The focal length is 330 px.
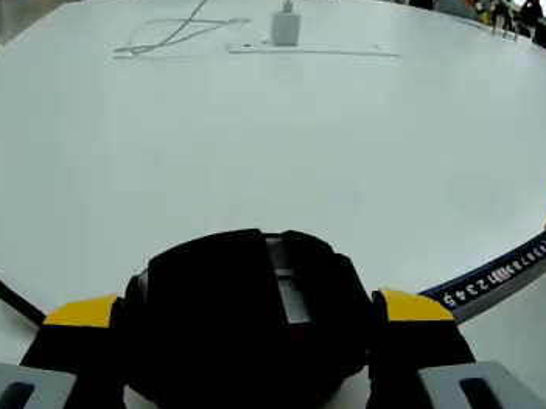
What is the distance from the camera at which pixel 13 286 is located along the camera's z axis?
14.9 cm

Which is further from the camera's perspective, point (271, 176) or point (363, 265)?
point (271, 176)

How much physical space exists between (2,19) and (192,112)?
4798mm

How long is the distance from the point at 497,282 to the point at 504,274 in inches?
0.49

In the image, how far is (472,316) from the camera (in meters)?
0.166

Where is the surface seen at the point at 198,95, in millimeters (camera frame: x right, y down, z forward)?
(-81, -116, 333)

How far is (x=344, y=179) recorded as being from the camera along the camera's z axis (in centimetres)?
25.4

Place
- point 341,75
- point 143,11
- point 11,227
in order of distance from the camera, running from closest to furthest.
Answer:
point 11,227 → point 341,75 → point 143,11

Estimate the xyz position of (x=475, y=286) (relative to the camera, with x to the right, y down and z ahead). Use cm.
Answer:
(12.4, 5.6, 17.2)

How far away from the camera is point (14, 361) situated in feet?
0.380

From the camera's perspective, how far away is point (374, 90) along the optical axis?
386 millimetres

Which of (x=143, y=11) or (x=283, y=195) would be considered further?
(x=143, y=11)

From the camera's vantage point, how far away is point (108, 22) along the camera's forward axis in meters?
0.552

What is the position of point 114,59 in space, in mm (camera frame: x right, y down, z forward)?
(-227, -199, 396)

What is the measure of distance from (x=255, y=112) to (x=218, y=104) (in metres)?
0.041

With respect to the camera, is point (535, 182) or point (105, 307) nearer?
point (105, 307)

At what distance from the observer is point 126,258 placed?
181 millimetres

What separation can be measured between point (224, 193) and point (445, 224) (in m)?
0.167

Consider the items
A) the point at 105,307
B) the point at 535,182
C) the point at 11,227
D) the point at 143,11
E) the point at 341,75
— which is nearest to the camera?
the point at 105,307

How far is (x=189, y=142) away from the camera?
0.887 feet

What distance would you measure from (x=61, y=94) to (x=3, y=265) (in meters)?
0.245

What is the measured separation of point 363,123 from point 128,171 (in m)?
0.229

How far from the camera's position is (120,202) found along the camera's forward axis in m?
0.211
